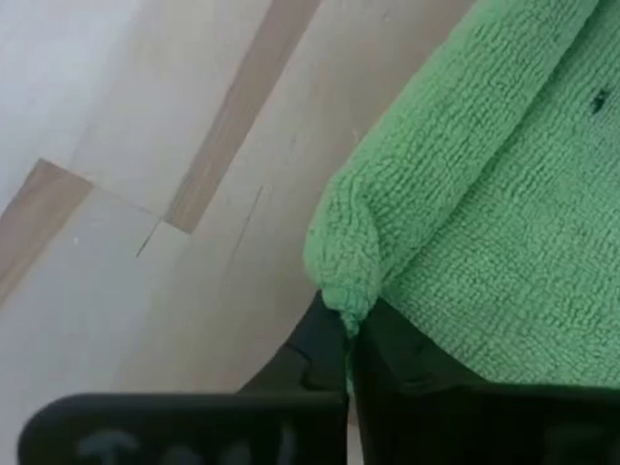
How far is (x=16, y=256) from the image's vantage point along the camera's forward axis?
4.17 inches

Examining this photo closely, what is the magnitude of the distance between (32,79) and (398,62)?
108mm

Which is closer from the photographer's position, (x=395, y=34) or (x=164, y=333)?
(x=164, y=333)

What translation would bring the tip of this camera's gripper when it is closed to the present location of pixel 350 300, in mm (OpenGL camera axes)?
(2, 4, 17)

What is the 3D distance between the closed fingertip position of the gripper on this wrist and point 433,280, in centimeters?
2.5

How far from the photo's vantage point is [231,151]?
12.2 cm

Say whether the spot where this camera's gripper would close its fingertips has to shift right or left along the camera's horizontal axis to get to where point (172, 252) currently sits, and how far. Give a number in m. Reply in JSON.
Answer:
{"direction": "left", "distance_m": 0.045}

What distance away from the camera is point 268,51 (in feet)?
0.420

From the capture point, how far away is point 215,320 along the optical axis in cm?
11.4

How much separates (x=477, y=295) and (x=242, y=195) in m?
0.069

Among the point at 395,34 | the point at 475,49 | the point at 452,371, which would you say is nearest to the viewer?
the point at 452,371

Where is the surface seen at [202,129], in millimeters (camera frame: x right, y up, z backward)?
(-31, 30, -121)

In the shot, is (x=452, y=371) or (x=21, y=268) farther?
(x=21, y=268)

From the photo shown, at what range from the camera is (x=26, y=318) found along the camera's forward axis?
4.12 inches

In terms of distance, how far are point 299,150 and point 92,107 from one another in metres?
0.060

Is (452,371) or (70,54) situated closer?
(452,371)

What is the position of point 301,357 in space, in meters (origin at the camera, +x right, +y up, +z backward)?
(-0.001, -0.020, -0.068)

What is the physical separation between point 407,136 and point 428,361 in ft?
0.182

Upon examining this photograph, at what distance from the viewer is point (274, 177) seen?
12.3 centimetres

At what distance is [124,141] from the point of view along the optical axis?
0.116 metres

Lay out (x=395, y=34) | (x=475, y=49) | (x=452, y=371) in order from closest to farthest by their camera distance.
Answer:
(x=452, y=371), (x=475, y=49), (x=395, y=34)

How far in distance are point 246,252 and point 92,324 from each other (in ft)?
0.147

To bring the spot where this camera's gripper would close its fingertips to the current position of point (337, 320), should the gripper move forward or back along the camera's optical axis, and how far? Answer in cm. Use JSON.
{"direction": "back", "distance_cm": 2.4}

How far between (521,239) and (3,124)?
0.142m

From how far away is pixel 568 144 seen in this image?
0.377 feet

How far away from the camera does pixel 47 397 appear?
0.340ft

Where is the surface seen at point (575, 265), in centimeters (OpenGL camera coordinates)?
(7.0, -0.9, -11.2)
